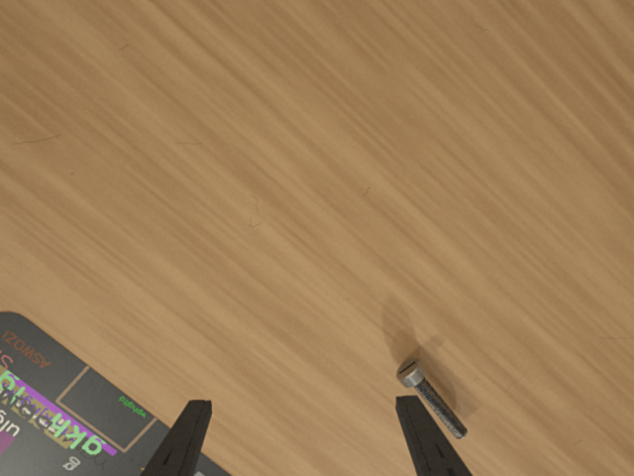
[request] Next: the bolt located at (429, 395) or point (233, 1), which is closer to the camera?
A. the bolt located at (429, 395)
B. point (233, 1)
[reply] B
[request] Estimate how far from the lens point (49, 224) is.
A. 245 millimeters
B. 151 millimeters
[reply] A
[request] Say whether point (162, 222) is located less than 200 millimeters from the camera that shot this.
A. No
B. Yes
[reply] A
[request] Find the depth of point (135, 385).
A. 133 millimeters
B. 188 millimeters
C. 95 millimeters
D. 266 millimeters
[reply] D
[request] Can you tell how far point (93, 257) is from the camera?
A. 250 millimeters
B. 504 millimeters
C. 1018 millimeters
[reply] A
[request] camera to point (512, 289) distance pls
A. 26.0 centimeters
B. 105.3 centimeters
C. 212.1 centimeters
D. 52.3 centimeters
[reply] A
